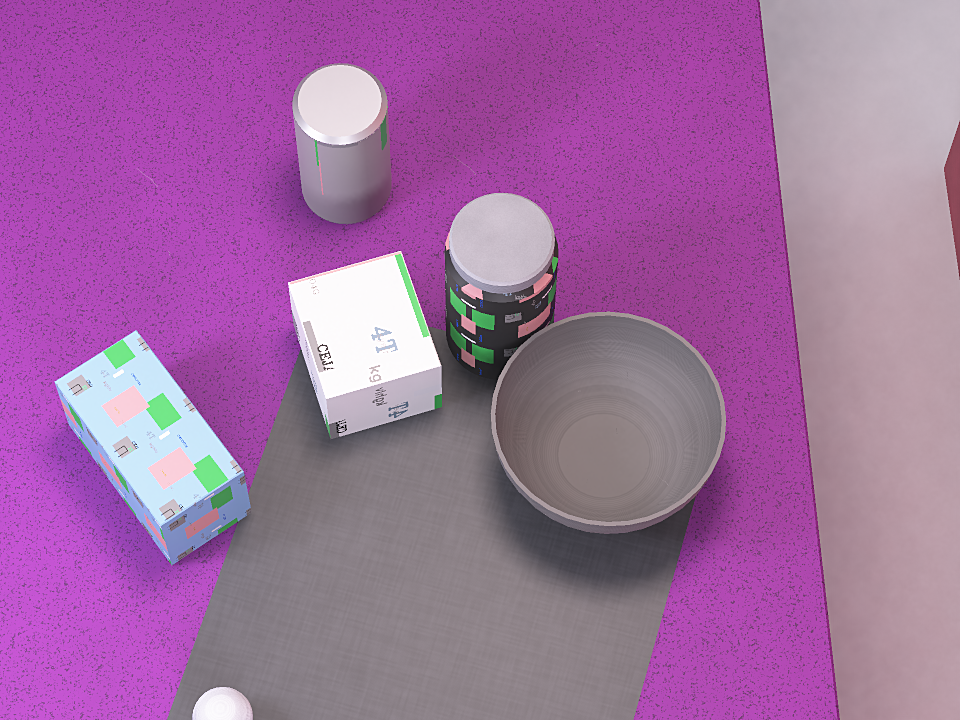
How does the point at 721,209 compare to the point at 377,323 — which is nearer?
the point at 377,323

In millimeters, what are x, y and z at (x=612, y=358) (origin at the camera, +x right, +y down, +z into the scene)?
(93, -1, 1814)

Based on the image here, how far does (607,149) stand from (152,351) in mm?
384

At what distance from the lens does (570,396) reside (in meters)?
1.820

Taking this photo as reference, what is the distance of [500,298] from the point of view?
1.721m

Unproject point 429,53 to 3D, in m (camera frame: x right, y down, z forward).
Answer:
(-0.038, -0.231, 1.956)

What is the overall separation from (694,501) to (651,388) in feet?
0.279

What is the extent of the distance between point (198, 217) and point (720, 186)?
0.384 metres

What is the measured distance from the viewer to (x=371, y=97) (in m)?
1.796

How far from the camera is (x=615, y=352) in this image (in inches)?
71.28

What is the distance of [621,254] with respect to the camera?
1882 mm

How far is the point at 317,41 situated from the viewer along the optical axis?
1.960 m

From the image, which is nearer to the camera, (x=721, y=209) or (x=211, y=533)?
(x=211, y=533)

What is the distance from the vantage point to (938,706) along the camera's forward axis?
2375 millimetres

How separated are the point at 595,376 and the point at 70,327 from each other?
377mm

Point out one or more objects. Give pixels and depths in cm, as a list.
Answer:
- jar [498, 280]: 170.7 cm

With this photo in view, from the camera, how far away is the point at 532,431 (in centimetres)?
180.5
